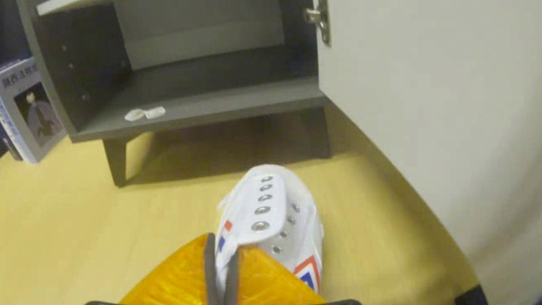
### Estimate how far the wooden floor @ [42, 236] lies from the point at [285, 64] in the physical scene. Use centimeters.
51.4

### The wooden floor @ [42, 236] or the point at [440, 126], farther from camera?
wooden floor @ [42, 236]

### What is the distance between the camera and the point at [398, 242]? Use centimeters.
29.0

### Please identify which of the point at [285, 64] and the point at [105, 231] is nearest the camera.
point at [105, 231]

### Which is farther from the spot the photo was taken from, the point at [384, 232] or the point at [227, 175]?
point at [227, 175]

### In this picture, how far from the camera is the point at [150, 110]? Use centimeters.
33.2

